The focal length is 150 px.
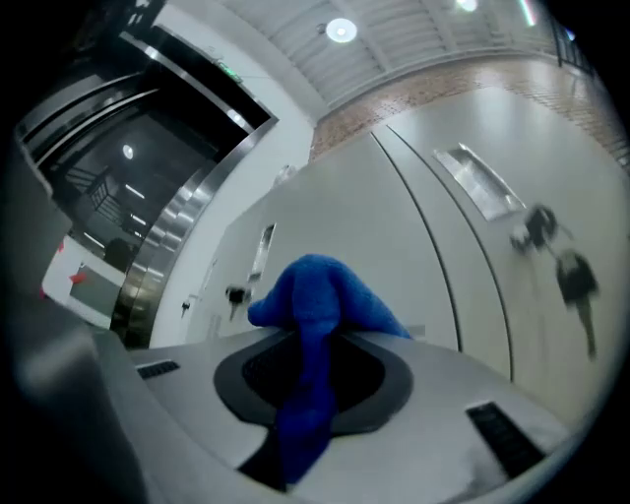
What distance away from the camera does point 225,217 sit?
0.570 meters

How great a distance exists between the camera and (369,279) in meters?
0.107

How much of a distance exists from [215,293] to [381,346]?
343mm

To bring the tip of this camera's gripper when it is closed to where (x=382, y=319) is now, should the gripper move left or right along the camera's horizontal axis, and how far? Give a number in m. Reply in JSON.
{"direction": "right", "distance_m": 0.048}

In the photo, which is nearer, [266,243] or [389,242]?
[389,242]

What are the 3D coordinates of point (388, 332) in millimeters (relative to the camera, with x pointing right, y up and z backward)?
(45, -51, -81)

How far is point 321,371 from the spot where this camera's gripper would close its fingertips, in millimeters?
38

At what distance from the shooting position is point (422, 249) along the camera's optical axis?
0.301 feet

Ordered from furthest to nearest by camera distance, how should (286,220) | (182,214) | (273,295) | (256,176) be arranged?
(256,176)
(182,214)
(286,220)
(273,295)

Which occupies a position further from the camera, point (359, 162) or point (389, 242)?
point (359, 162)

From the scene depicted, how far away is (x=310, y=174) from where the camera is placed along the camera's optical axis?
265 millimetres

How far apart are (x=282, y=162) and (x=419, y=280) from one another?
4.252ft

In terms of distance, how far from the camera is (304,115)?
229.9 centimetres

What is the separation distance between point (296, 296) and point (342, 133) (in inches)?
76.06

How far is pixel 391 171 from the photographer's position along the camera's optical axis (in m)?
0.144

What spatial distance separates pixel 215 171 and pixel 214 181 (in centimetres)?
6.0

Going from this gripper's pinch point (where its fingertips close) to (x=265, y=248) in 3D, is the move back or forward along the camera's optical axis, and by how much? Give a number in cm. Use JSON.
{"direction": "forward", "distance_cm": 12.2}

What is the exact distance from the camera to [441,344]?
6.0 centimetres

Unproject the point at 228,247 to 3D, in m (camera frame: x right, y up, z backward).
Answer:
(-0.234, 0.006, -0.365)

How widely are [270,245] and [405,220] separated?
18.2 centimetres

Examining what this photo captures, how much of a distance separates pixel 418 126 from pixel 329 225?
20.0 cm

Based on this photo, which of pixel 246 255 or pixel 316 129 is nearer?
pixel 246 255

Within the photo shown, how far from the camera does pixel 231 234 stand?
0.411 m

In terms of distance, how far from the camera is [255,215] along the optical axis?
0.349m

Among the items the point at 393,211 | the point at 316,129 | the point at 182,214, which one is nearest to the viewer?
the point at 393,211

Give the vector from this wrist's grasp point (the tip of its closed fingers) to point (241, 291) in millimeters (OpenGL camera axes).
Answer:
(-92, -3, -75)

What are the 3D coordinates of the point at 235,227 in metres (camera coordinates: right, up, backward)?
(-0.245, 0.067, -0.418)
